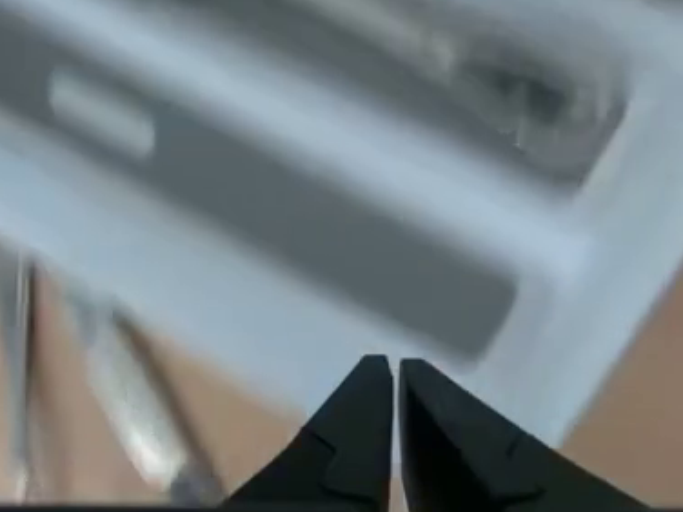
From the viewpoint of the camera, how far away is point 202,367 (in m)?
0.202

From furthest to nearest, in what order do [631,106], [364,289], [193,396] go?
[193,396] → [364,289] → [631,106]

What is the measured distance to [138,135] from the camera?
19.5cm

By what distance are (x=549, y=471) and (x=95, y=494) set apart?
0.205 metres

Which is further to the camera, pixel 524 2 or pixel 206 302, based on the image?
pixel 206 302

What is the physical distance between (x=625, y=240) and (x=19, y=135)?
7.79 inches

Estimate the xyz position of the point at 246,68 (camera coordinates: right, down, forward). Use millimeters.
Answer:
(-29, -58, 184)

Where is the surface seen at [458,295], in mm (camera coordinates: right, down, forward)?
(35, 12, 176)

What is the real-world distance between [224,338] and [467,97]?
10.8 centimetres

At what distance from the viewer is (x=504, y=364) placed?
0.572ft

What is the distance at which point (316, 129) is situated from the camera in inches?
7.11

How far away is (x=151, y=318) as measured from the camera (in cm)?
20.4

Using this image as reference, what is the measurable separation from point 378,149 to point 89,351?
12.6 cm

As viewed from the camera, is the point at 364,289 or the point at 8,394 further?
the point at 8,394

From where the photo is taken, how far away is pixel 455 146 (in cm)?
17.2

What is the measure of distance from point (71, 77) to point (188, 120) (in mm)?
45

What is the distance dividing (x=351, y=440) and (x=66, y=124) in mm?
175

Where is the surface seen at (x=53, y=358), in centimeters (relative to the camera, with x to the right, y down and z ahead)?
(-10.6, 3.8, 21.6)

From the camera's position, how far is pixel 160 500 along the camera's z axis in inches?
8.31

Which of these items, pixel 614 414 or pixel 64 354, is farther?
pixel 64 354

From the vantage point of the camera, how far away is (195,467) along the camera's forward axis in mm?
204

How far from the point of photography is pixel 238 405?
20.0 cm

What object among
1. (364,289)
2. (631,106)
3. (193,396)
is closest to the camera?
(631,106)
